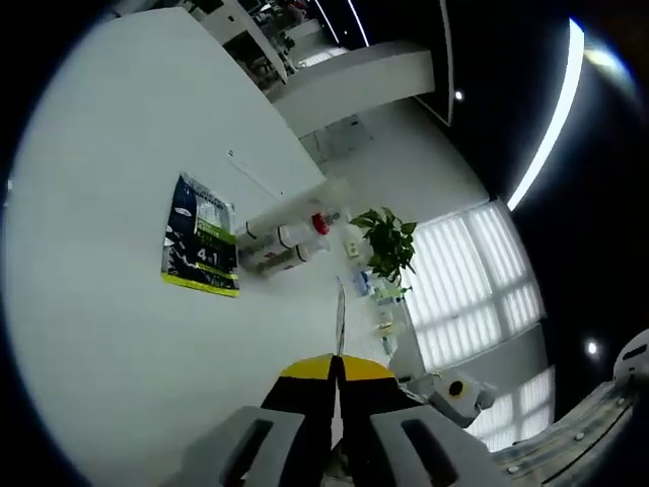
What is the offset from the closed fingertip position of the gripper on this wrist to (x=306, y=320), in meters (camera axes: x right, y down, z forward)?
(-0.053, 0.082, 0.300)

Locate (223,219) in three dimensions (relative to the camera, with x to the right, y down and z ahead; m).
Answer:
(-0.165, -0.054, 0.288)

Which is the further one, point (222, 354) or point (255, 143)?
point (255, 143)

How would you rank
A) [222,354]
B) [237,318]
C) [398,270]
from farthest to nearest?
[398,270] → [237,318] → [222,354]

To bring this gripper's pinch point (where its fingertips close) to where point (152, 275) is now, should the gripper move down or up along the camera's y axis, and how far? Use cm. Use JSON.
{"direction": "up", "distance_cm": 3.1}

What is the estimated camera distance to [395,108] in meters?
3.00

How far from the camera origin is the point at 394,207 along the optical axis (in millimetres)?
2562

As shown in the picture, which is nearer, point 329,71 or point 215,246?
point 215,246

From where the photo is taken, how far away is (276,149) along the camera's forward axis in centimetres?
60.8

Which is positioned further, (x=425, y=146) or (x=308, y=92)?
(x=425, y=146)

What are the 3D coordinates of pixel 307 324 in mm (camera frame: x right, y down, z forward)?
(-53, 140, 421)

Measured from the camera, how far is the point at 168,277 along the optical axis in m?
0.17

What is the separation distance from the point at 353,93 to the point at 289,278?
2.78 m

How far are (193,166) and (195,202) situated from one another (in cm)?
6.4

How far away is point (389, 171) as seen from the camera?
8.885ft

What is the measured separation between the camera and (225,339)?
215 mm

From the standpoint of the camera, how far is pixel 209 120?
0.993 ft

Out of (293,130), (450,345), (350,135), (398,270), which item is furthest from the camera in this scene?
(350,135)

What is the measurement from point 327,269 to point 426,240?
2.02 metres

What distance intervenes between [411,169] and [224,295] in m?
2.92

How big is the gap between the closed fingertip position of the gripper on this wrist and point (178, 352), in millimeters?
150

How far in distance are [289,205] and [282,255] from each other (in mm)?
78

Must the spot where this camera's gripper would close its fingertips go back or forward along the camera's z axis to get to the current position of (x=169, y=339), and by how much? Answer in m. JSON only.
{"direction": "forward", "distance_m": 0.019}

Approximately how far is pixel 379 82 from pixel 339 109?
672 millimetres

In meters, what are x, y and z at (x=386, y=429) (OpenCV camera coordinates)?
(0.016, 0.052, 0.047)

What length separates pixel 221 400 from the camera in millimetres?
164

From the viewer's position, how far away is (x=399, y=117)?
292.1 centimetres
